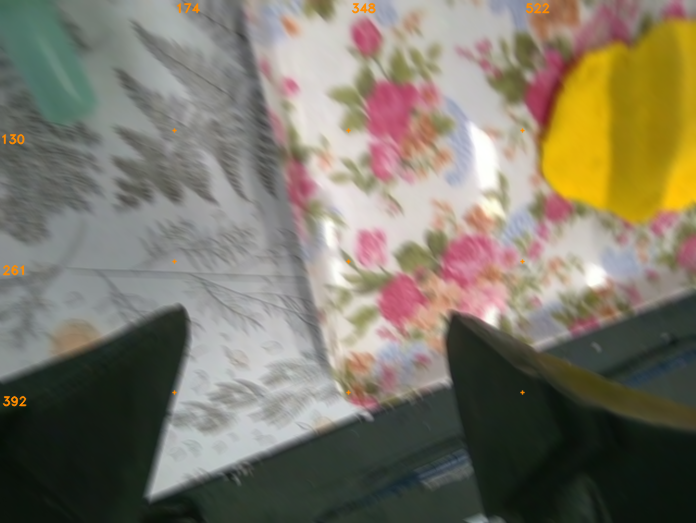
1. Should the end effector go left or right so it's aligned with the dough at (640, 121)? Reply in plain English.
right
